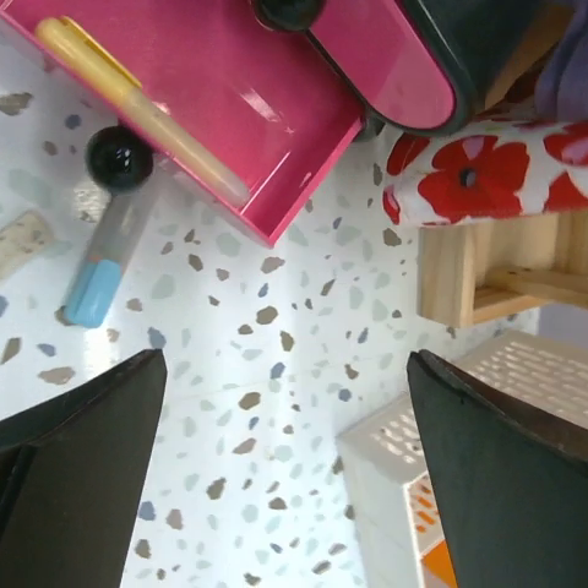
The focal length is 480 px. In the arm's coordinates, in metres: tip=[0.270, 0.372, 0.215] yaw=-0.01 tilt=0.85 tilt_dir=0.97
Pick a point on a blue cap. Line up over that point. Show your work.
Blue cap: pixel (98, 281)
Where the gripper would land: (125, 278)
Gap right in the image ~ -0.018 m
Gap up in the image ~ 0.001 m
Image right, in the arm's axes = (cos(yaw), sin(yaw)) = (cos(-0.01), sin(-0.01)) = (1.000, -0.010)
Image up, in the arm's axes = (-sin(yaw), cos(yaw)) = (0.010, 1.000)
Move = gap right * image right + gap up * image up = -0.018 * (1.000, -0.010) + 0.001 * (0.010, 1.000) = (-0.018, 0.001) m
New position = tip + move = (0.270, 0.372) + (-0.018, 0.001) = (0.252, 0.373) m
Distance to move = sqrt((-0.018)**2 + 0.001**2) = 0.018 m
Already lined up (within 0.02 m)? 0.018 < 0.02, so yes
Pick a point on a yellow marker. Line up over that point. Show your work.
Yellow marker: pixel (63, 37)
Where the gripper would land: (125, 278)
Gap right in the image ~ -0.040 m
Gap up in the image ~ 0.114 m
Image right, in the arm's axes = (cos(yaw), sin(yaw)) = (cos(-0.01), sin(-0.01)) = (1.000, -0.010)
Image up, in the arm's axes = (-sin(yaw), cos(yaw)) = (0.010, 1.000)
Move = gap right * image right + gap up * image up = -0.040 * (1.000, -0.010) + 0.114 * (0.010, 1.000) = (-0.039, 0.114) m
New position = tip + move = (0.270, 0.372) + (-0.039, 0.114) = (0.231, 0.486) m
Distance to move = sqrt((-0.039)**2 + 0.114**2) = 0.120 m
Already lined up (within 0.02 m)? 0.120 >= 0.02, so no
